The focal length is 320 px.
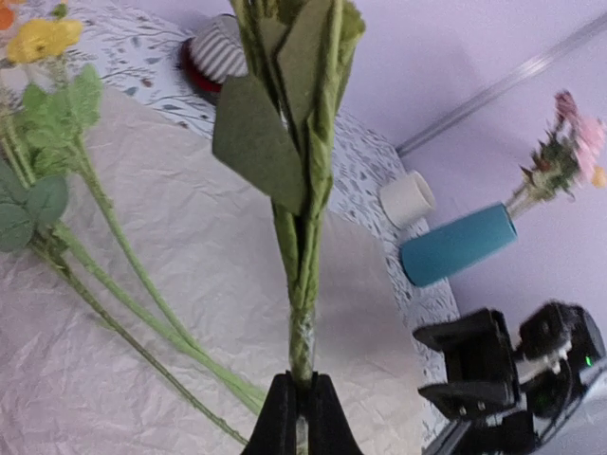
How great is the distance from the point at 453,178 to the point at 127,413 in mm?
884

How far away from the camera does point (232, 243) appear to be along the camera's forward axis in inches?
12.70

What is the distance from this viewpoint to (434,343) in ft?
0.873

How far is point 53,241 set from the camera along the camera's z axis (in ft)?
0.598

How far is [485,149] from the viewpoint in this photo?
0.765 metres

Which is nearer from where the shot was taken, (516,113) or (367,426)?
(367,426)

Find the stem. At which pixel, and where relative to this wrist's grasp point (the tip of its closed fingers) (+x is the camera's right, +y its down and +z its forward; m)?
(302, 284), offset (0.000, -0.037, -0.019)

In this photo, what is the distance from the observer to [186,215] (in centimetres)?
29.7

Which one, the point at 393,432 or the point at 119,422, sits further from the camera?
the point at 393,432

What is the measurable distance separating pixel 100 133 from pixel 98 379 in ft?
0.711

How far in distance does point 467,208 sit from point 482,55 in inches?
15.79

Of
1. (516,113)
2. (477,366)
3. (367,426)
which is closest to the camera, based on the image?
(477,366)

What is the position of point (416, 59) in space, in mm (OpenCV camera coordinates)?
(254, -360, 616)

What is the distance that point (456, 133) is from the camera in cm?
82.6

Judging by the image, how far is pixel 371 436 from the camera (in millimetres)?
314

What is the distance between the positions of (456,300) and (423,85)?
551mm

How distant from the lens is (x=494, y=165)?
0.744m

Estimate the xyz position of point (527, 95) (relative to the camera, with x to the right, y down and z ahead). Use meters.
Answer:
(0.616, -0.348, 0.680)
